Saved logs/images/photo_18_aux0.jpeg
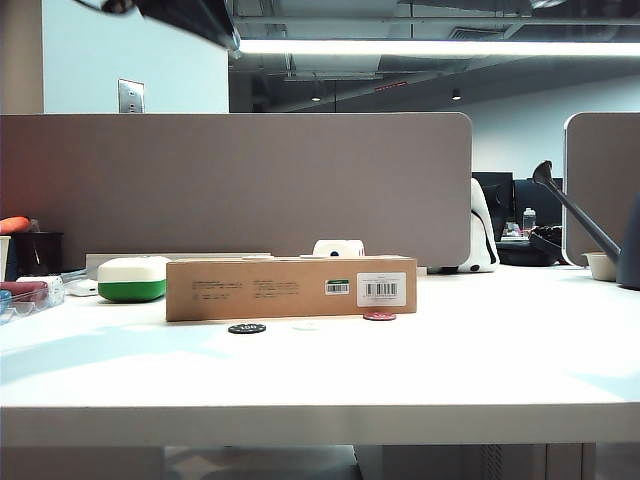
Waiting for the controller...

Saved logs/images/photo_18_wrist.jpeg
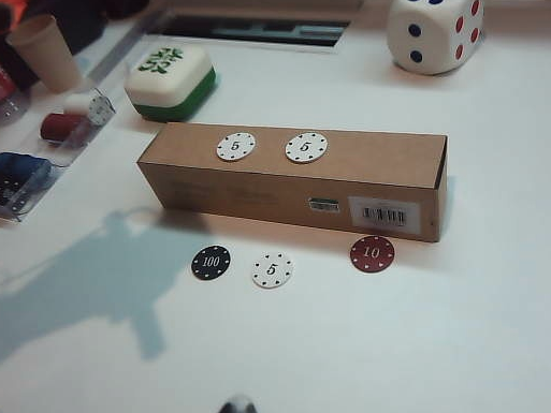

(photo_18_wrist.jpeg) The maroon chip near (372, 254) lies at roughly 42.7 centimeters from the camera.
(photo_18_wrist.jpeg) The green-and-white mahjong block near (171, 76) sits 60.4 centimeters from the camera.
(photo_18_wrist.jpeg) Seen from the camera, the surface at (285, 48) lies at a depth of 69.6 centimeters.
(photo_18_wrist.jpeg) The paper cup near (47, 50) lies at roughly 72.1 centimeters from the camera.
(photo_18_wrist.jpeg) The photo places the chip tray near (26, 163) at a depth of 59.6 centimeters.
